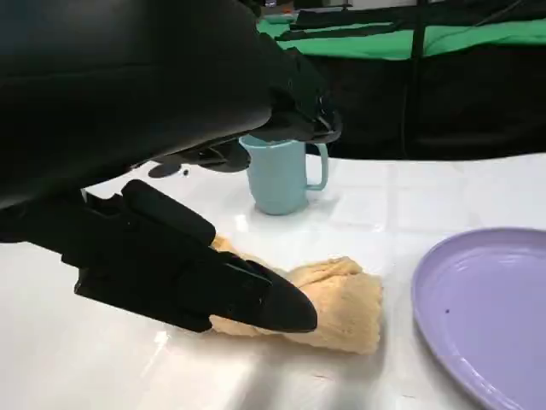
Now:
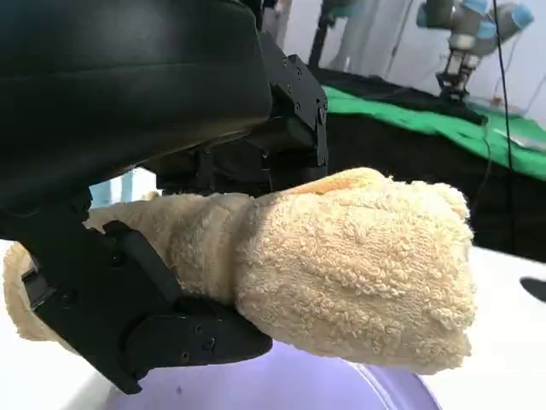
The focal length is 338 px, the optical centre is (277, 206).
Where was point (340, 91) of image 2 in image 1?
[453, 26]
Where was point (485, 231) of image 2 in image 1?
out of view
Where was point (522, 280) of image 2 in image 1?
out of view
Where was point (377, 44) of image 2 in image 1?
out of view
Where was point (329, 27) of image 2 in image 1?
out of view
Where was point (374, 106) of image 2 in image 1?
[494, 30]
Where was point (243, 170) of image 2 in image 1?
[362, 133]
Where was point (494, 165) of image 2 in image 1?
out of view
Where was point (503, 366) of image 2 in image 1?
out of view
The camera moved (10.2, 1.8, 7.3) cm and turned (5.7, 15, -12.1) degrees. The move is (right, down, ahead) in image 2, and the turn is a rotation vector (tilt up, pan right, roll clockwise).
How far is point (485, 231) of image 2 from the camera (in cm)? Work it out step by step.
Same point in image 1: out of view, so can't triangulate
Estimated depth ≈ 75.4 cm
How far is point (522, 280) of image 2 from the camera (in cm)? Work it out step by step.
Same point in image 1: out of view, so can't triangulate
Estimated depth ≈ 41.2 cm
